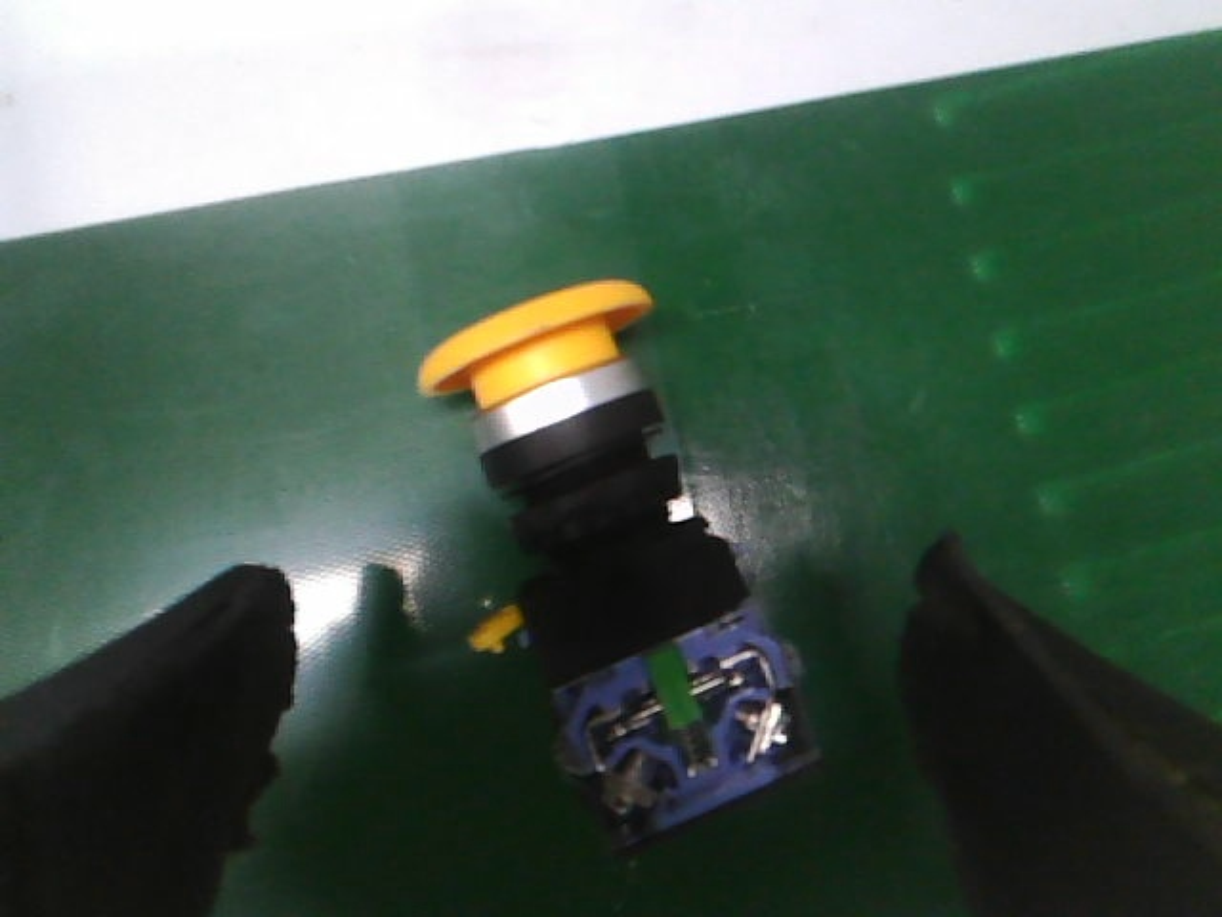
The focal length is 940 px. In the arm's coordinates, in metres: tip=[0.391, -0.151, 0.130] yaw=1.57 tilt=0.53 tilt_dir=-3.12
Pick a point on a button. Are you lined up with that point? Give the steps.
Button: pixel (608, 612)
Going straight down, the gripper lands at: (605, 669)
Error right in the picture ≈ 0.000 m
Error up in the picture ≈ 0.009 m
Picture right, in the arm's axes = (cos(yaw), sin(yaw)) = (cos(1.57), sin(1.57)) = (0.001, 1.000)
Picture up, in the arm's axes = (-sin(yaw), cos(yaw)) = (-1.000, 0.001)
Move = error right * picture right + error up * picture up = 0.000 * (0.001, 1.000) + 0.009 * (-1.000, 0.001) = (-0.009, 0.000) m
Goal = tip + move = (0.391, -0.151) + (-0.009, 0.000) = (0.382, -0.151) m
Length of the move = sqrt((-0.009)^2 + 0.000^2) = 0.009 m
Lined up (within 0.02 m)? 0.009 < 0.02, so yes
